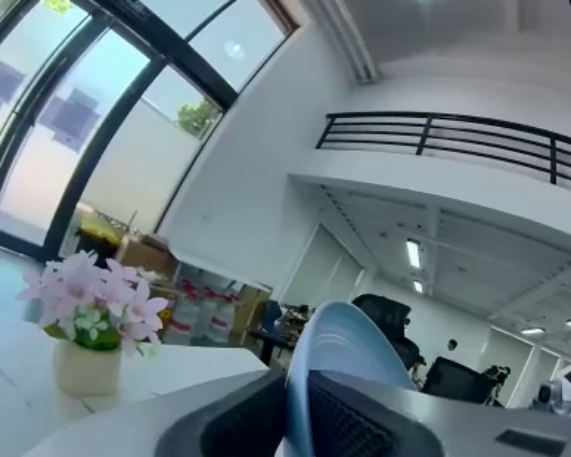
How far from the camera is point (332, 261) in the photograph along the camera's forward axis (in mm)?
4802

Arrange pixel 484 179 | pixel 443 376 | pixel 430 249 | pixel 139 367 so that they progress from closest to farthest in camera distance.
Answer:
pixel 139 367
pixel 443 376
pixel 484 179
pixel 430 249

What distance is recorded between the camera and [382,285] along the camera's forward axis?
545.0 centimetres

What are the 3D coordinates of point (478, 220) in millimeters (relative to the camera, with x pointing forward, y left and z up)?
(2230, -2370, 175)

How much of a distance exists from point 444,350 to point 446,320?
2.357 feet

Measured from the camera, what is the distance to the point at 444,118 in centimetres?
235.0

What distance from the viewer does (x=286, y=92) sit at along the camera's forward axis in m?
2.918

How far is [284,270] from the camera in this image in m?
3.647

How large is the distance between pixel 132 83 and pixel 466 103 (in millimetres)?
3961

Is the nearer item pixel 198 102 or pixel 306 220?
pixel 198 102

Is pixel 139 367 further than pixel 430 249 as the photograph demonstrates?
No

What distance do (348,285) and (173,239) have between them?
460.5 cm

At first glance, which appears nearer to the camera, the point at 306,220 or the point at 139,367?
the point at 139,367

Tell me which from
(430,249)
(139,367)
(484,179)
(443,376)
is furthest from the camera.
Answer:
(430,249)

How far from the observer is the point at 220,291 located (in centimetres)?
239.2

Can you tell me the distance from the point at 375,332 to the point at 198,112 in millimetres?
2942

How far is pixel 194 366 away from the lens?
1.409 ft

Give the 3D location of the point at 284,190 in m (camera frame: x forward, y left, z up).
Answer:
(3.268, 0.023, 0.555)

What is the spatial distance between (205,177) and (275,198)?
1.066 m

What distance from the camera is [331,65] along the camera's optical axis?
3.359m

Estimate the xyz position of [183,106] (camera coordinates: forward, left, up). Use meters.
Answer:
(2.328, 1.154, 1.418)

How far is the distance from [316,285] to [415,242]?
226.8cm

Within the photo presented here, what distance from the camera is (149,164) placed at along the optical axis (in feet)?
7.257
